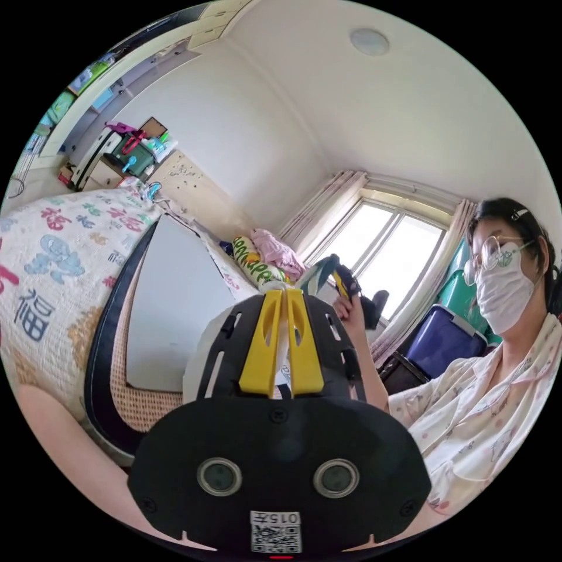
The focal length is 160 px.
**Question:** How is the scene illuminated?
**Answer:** The room is brightly lit, with daylight entering through the window.

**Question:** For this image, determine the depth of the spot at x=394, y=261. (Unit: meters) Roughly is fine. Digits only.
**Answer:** 2.6

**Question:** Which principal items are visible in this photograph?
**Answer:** A gripper, a bed with a patterned cover, a grey panel, a window, curtains, storage bins and a masked person.

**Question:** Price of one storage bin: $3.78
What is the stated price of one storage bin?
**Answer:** The stated price of one storage bin is $3.78.

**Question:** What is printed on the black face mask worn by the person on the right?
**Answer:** The face mask is white rather than black, and it bears a small green design.

